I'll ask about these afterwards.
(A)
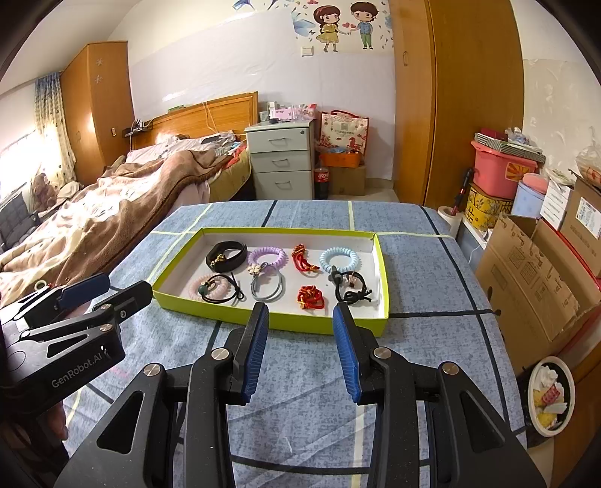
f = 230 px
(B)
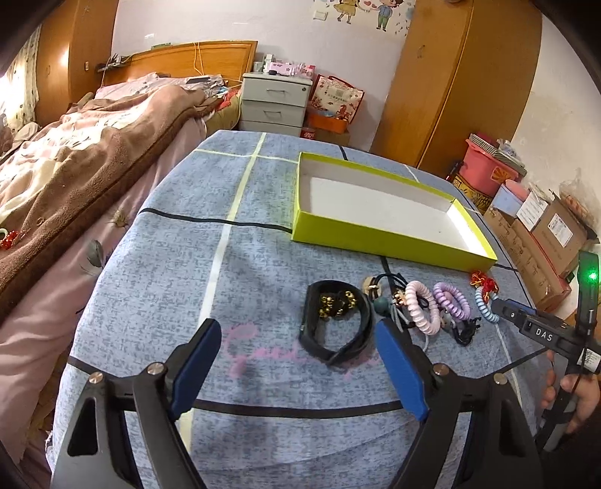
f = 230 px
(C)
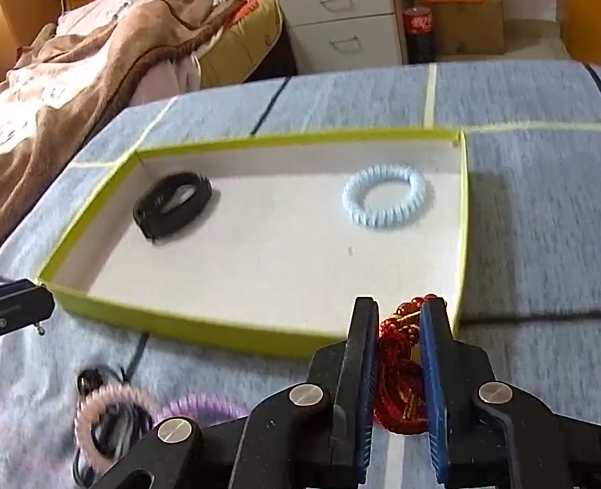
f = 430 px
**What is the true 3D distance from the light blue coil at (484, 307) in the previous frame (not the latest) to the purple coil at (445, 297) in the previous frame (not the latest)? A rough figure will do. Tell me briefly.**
approx 82 millimetres

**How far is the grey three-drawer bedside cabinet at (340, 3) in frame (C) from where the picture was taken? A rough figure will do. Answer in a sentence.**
The grey three-drawer bedside cabinet at (340, 3) in frame (C) sits about 1198 millimetres away.

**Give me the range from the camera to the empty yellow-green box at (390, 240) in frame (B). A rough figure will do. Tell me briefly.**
Estimated at 205 millimetres.

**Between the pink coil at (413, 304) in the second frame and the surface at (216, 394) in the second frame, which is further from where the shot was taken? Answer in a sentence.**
It's the pink coil at (413, 304) in the second frame.

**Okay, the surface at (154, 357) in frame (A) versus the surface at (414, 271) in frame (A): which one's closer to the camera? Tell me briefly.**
Looks like the surface at (154, 357) in frame (A).

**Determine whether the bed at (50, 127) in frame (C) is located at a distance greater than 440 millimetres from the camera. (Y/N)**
Y

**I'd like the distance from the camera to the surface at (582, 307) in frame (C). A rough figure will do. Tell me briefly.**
Maybe 171 millimetres.

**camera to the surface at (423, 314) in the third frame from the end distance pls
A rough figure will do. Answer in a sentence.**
The surface at (423, 314) in the third frame from the end sits about 227 millimetres away.

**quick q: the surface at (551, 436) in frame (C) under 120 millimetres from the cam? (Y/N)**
Y

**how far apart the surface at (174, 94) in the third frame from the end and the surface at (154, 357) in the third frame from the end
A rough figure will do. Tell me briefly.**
Approximately 2259 millimetres.

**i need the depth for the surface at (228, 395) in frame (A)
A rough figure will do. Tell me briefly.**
About 63 millimetres from the camera.

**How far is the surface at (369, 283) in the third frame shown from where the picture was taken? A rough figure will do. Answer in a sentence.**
The surface at (369, 283) in the third frame shown sits about 224 millimetres away.

